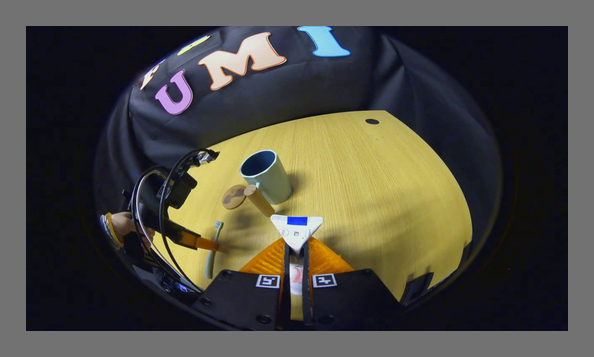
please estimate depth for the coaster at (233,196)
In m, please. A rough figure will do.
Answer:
0.32 m.
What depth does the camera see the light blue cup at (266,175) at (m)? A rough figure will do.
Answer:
0.22 m.
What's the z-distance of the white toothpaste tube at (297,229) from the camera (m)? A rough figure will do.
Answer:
0.13 m.
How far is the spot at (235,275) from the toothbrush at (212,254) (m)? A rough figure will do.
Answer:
0.25 m.
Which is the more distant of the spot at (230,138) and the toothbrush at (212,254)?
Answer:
The spot at (230,138).
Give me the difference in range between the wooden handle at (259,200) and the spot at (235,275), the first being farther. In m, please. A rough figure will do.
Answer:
0.14 m.
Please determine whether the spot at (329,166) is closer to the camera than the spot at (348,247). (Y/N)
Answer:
N.
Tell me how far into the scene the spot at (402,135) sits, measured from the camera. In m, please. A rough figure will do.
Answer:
0.31 m.
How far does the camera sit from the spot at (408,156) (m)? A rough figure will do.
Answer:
0.26 m.
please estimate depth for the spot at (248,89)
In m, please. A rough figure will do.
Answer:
0.39 m.
